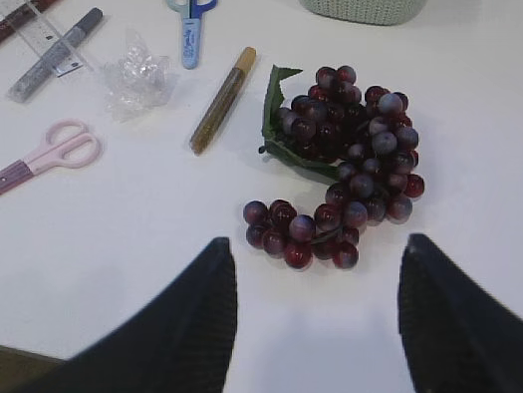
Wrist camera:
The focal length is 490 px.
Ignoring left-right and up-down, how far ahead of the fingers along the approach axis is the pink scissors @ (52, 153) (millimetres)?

268

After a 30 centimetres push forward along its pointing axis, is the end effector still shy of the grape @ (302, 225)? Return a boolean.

false

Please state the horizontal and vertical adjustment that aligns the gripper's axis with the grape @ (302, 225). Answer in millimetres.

6 to the left / 113 down

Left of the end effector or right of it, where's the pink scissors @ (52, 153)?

left

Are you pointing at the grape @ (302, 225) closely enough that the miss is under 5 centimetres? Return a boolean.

false

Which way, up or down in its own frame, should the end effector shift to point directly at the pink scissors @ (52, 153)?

down

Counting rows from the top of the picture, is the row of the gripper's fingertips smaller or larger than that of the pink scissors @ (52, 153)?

larger

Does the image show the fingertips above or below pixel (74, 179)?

below

